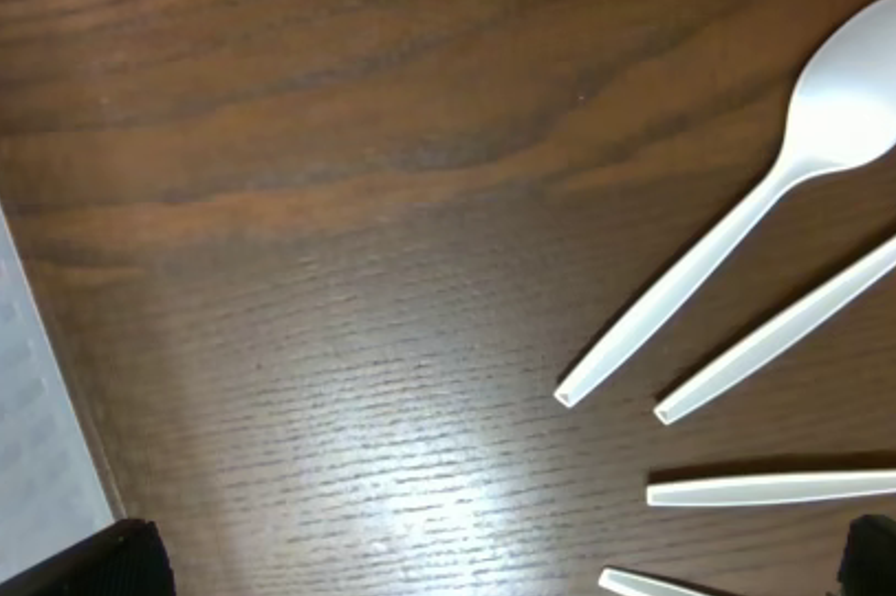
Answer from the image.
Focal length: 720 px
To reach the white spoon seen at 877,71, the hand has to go right.
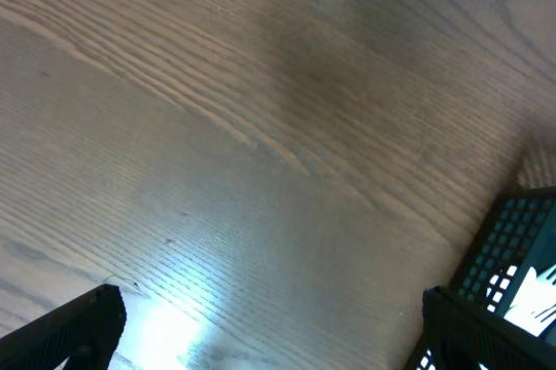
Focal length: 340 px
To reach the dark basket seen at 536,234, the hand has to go right.
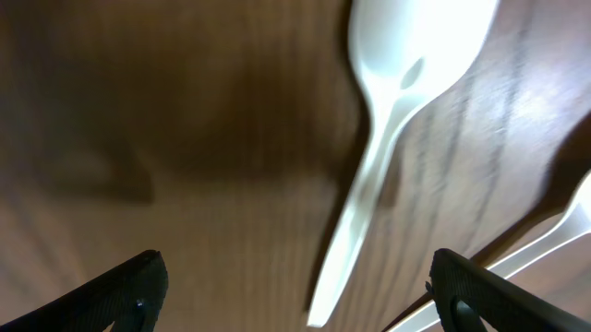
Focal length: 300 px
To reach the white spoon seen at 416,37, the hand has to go right.
